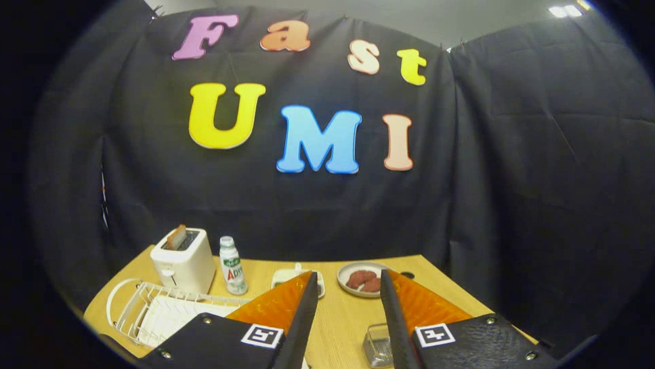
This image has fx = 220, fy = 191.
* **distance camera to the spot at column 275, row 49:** 29 in
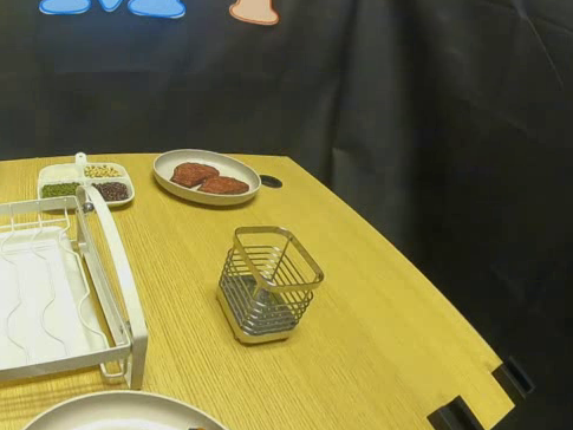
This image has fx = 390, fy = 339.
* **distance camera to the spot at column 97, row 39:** 28 in
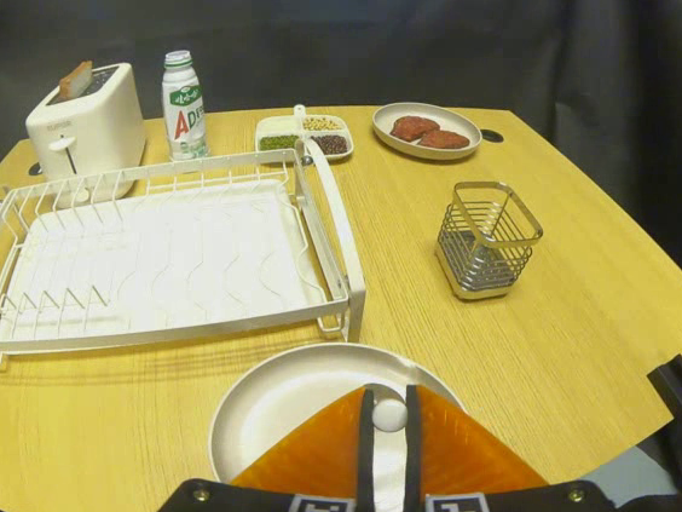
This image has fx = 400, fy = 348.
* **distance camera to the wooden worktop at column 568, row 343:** 14 in
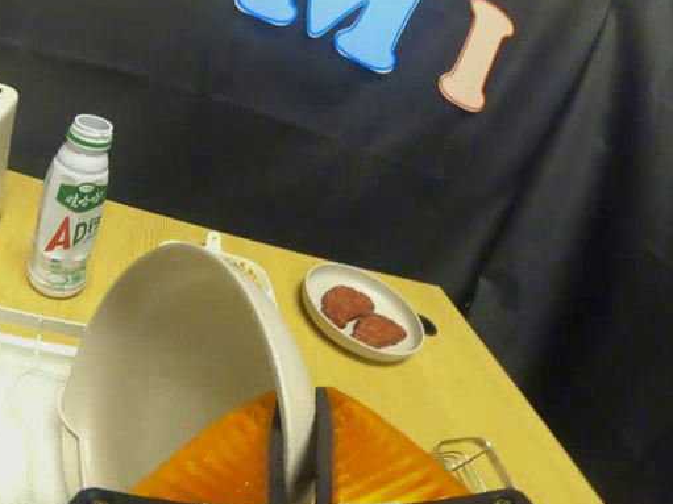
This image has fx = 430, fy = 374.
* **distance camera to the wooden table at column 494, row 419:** 22 in
